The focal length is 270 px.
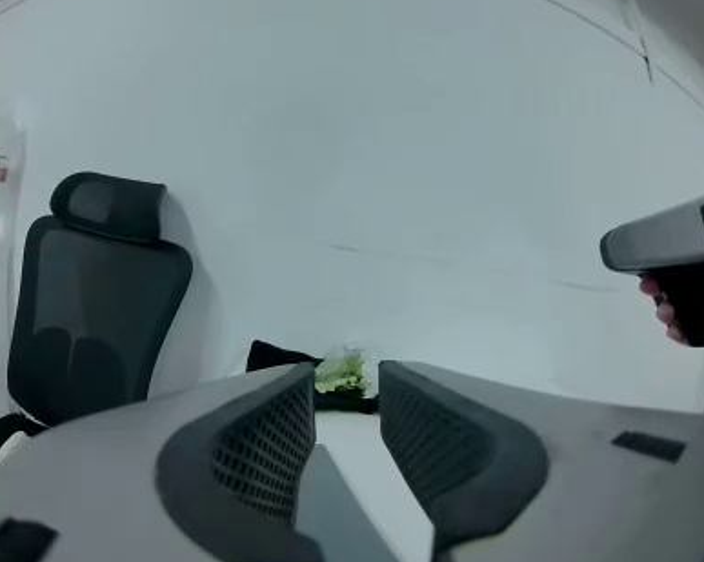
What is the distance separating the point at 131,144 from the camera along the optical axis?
62.0 centimetres

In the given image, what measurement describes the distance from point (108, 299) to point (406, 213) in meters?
0.80

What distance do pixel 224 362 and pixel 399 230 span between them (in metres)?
0.59

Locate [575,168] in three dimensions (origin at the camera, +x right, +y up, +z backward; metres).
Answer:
(0.732, 0.337, -0.695)

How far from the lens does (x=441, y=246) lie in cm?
70.0

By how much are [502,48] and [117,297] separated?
1.36 metres

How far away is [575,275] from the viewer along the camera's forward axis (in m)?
0.73

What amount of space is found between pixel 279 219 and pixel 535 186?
746 millimetres

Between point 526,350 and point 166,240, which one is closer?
point 166,240

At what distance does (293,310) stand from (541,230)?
74.0cm

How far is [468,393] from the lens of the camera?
8.3cm

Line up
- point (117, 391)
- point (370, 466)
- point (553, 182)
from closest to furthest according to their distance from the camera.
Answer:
1. point (370, 466)
2. point (117, 391)
3. point (553, 182)

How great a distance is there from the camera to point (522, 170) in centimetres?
68.8

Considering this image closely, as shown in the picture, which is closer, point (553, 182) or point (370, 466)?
point (370, 466)

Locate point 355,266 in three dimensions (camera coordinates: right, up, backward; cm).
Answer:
(0.9, 3.6, -69.5)

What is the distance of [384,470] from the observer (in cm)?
39.6

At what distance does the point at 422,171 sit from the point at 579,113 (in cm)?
65.9

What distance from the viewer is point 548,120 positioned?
67.3cm

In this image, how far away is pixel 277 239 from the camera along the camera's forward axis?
677mm

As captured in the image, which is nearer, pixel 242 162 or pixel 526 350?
pixel 242 162

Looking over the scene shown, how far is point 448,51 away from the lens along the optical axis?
0.63m

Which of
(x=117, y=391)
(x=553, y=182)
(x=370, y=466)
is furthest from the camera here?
(x=553, y=182)

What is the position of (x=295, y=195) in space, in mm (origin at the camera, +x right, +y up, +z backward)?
(-145, 217, -667)
